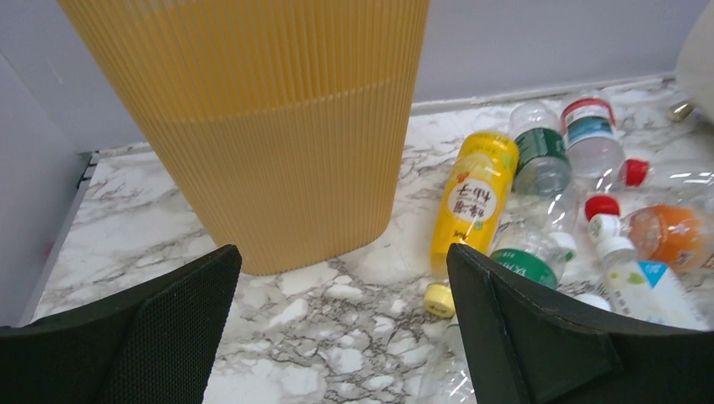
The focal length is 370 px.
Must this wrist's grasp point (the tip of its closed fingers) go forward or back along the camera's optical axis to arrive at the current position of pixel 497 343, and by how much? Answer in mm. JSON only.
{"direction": "back", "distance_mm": 48}

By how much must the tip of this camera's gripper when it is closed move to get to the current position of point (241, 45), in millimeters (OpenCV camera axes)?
(-56, -105, 44)

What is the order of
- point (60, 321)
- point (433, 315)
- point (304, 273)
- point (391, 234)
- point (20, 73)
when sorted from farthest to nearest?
1. point (20, 73)
2. point (391, 234)
3. point (304, 273)
4. point (433, 315)
5. point (60, 321)

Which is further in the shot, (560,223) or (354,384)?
(560,223)

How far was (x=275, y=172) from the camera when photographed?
267mm

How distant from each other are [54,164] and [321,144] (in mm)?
442

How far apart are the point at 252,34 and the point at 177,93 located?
0.058 metres

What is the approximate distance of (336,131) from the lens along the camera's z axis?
0.843ft

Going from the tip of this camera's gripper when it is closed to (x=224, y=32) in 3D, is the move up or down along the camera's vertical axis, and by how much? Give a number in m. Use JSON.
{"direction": "up", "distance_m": 0.108}

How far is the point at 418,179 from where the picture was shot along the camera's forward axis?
1.547ft

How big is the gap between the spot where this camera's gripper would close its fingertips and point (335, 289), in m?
0.227

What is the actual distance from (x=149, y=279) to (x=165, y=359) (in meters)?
0.334

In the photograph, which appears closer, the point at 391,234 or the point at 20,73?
the point at 391,234

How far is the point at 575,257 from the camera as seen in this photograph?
388 mm

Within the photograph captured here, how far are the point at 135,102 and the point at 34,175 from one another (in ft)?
1.153

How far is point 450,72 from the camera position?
570mm

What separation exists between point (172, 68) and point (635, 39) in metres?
0.716

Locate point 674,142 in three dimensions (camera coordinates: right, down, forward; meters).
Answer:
(0.448, -0.092, 0.516)

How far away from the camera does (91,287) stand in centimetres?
37.1

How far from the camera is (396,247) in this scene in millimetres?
399

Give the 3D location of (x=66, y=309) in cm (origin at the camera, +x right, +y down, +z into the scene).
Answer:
(-28.9, 10.1, 35.5)

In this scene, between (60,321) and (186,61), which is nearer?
(60,321)

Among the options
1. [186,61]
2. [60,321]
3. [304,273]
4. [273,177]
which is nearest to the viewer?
[60,321]

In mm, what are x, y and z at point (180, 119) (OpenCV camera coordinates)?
(-111, -54, 224)

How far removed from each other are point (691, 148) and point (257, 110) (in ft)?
1.970

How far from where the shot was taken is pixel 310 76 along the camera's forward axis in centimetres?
21.8

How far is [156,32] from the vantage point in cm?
18.2
